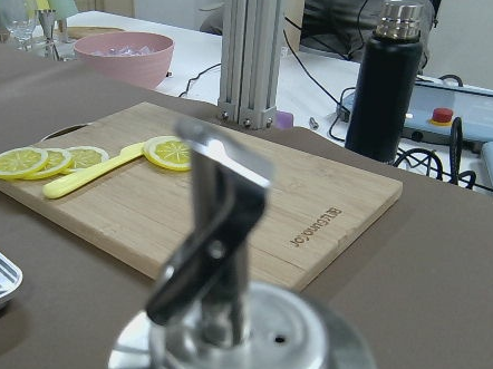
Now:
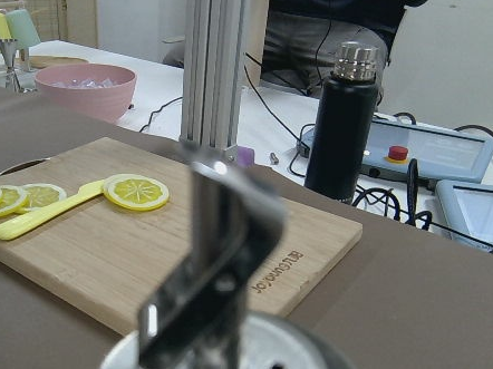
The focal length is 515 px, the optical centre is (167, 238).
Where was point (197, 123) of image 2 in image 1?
[236, 86]
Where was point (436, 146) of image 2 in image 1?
[483, 108]
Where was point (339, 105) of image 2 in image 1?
[381, 66]
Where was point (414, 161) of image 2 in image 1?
[458, 119]
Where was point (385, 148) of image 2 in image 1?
[429, 111]
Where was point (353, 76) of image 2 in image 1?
[396, 35]
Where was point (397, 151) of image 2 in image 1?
[442, 113]
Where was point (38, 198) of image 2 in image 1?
[82, 160]
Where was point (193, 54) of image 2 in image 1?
[232, 18]
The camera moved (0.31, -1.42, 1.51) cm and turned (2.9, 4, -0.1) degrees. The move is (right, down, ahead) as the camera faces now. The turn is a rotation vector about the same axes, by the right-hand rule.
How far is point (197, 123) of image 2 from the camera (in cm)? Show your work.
In image 1: (236, 86)
Lens distortion: small
Without the rotation = (236, 86) rotated by (-2.9, -4, 0.1) degrees = (199, 115)
Parallax in y = 115 - 123 = -8 px, too small to triangulate
Estimated depth ≈ 59.1 cm
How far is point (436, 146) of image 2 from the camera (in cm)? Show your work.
In image 1: (483, 108)
Lens distortion: small
Without the rotation = (483, 108) rotated by (-2.9, -4, 0.1) degrees = (433, 140)
Parallax in y = 140 - 146 = -6 px, too small to triangulate
Estimated depth ≈ 89.5 cm
